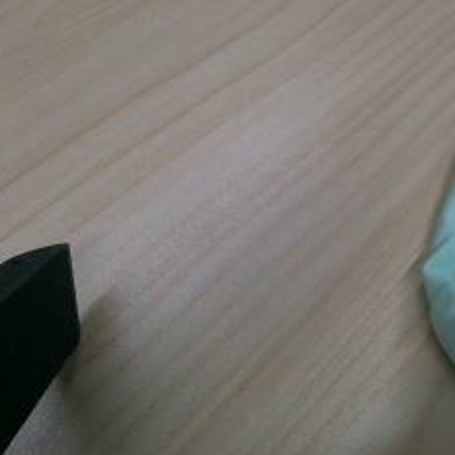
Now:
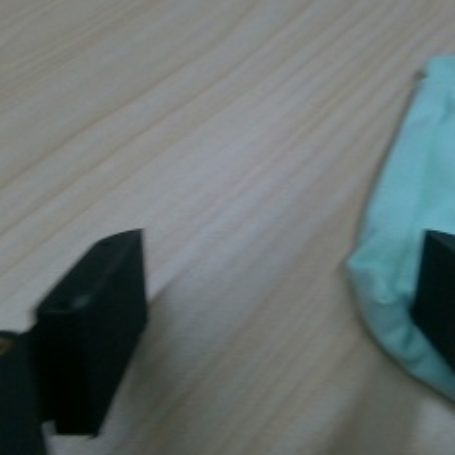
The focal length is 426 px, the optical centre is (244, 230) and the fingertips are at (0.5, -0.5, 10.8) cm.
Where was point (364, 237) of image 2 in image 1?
[439, 241]
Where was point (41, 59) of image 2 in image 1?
[95, 19]
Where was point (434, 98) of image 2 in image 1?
out of view
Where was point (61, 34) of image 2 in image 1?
out of view
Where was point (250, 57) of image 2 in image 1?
[315, 27]
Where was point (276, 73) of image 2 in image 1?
[342, 46]
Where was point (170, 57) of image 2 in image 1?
[230, 23]
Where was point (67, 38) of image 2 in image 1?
out of view
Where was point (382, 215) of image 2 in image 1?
out of view
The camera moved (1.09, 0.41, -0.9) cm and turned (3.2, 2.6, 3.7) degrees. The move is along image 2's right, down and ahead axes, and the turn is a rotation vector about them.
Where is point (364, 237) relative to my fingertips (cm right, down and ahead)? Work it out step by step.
In image 1: (439, 241)
Lens distortion: small
With the camera's turn undone = (439, 241) rotated by (-3.2, -2.6, -3.7) degrees = (418, 253)
Disparity in x = 418 - 364 = 54 px
Pixels from centre = 418 - 244 = 174 px
Depth = (focal length × move right - pixels from centre × move ahead) / disparity = (426 × 1.09 - 174 × (-0.9)) / 54 = (464.34 - (-156.6)) / 54 = 620.94 / 54 = 11.5 cm
Right of the camera = (x - centre x) × depth / focal length = (364 - 244) × 11.5 / 426 = 3.2 cm
Down from the camera = (y - centre y) × depth / focal length = (237 - 230) × 11.5 / 426 = 0.2 cm
From the fingertips = (right, down, depth) - fingertips = (3.2, 0.2, 11.5) - (0.5, -0.5, 10.8) = (2.7, 0.7, 0.7) cm
Between the fingers? maybe
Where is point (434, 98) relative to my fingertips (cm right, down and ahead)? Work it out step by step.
In image 1: out of view, so can't triangulate
Estimated depth ≈ 14.5 cm
Right of the camera = (x - centre x) × depth / focal length = (434 - 244) × 14.5 / 426 = 6.5 cm
Down from the camera = (y - centre y) × depth / focal length = (98 - 230) × 14.5 / 426 = -4.5 cm
From the fingertips = (right, down, depth) - fingertips = (6.5, -4.5, 14.5) - (0.5, -0.5, 10.8) = (6.0, -4.0, 3.7) cm
Between the fingers? no
